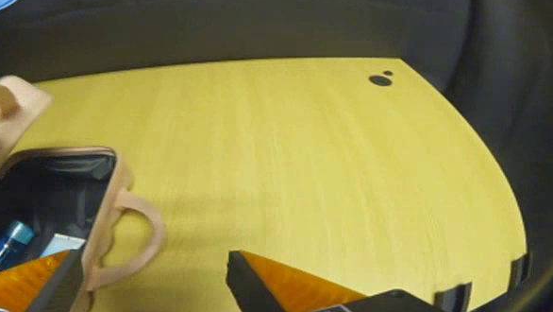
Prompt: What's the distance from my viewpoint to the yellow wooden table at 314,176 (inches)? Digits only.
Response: 15.6

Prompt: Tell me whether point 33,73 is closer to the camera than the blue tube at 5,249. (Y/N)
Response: N.

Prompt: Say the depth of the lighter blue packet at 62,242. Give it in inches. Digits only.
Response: 10.9

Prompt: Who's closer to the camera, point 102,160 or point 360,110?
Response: point 102,160

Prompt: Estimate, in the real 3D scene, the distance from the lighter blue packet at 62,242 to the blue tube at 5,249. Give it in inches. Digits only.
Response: 3.4

